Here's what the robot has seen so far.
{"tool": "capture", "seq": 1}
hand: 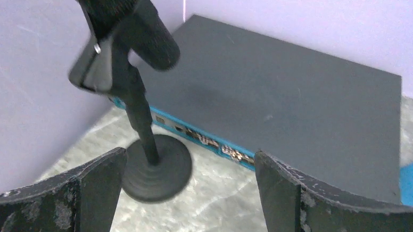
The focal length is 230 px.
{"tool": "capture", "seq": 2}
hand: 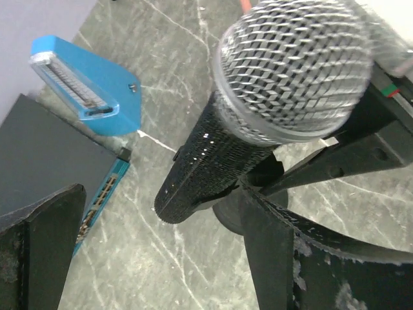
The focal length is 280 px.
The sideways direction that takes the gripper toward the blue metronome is left.
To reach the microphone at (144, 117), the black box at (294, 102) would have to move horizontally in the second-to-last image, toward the left.
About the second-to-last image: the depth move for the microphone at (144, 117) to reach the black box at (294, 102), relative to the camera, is farther
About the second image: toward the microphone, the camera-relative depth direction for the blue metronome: closer
